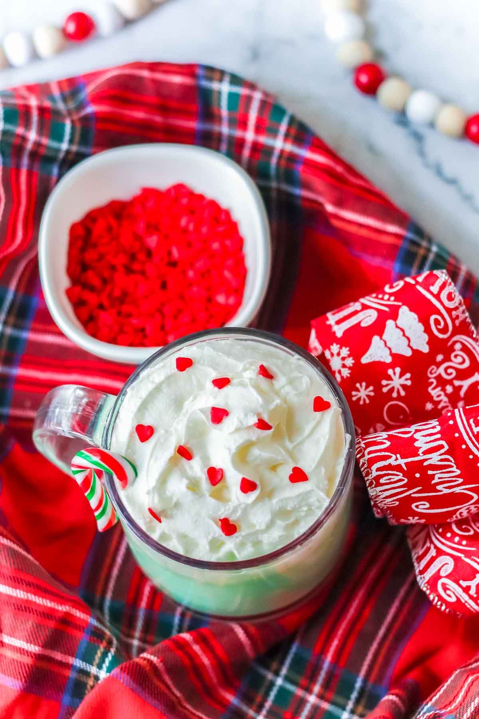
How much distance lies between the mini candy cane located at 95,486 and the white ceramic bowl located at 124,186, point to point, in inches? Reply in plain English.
Measured in 3D, the distance from the mini candy cane located at 95,486 to the white ceramic bowl located at 124,186 is 6.5 in.

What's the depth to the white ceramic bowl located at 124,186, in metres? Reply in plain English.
Relative to the camera, the white ceramic bowl located at 124,186 sits at a depth of 0.512 m.

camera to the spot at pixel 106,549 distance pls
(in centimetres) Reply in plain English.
The distance from the camera to the spot at pixel 106,549 is 47.4 cm.

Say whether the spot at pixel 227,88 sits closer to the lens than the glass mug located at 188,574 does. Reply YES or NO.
NO

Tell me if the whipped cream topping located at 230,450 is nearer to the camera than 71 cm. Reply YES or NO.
YES

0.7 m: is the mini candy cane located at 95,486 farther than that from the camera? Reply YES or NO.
NO

